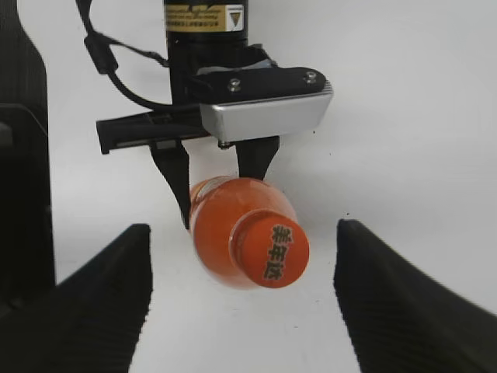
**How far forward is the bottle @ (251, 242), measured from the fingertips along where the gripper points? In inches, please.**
Looks like 1.0 in.

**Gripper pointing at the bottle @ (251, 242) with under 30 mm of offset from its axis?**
Yes

